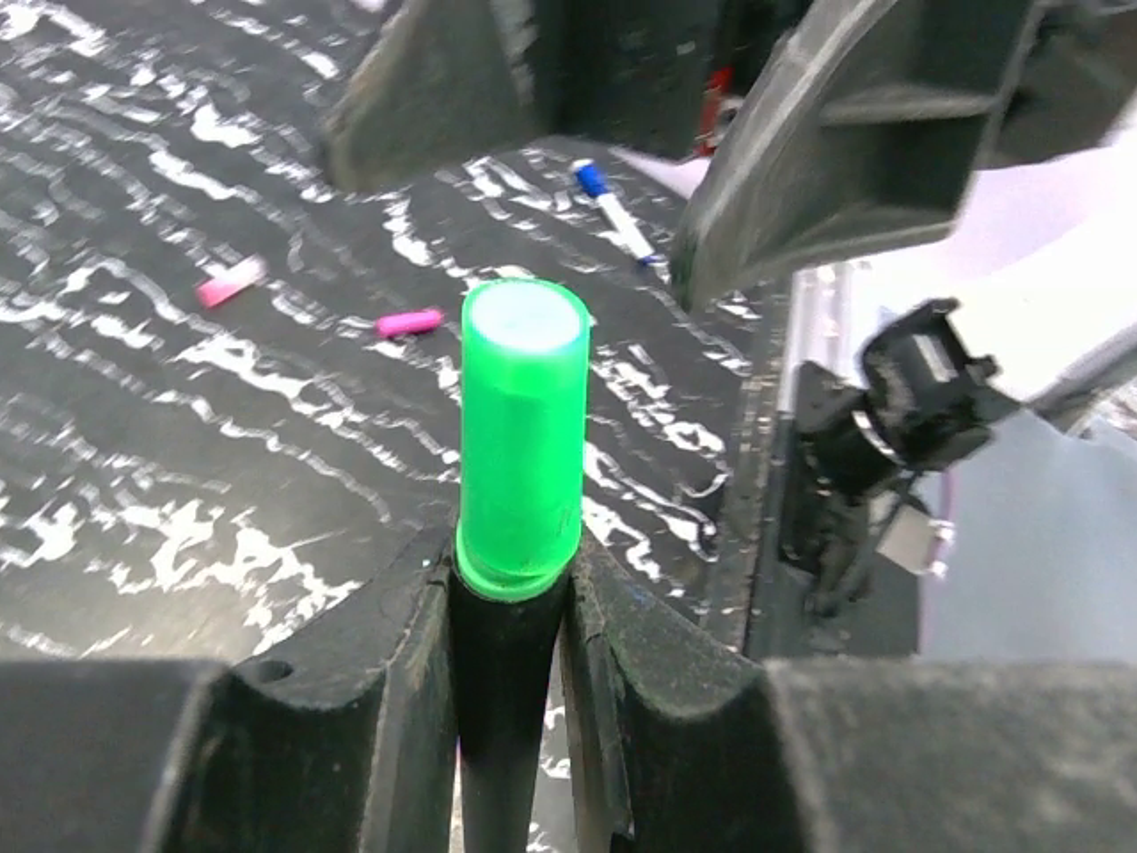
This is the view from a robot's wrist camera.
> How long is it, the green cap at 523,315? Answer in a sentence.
My estimate is 4.2 cm.
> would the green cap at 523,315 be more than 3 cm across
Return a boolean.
false
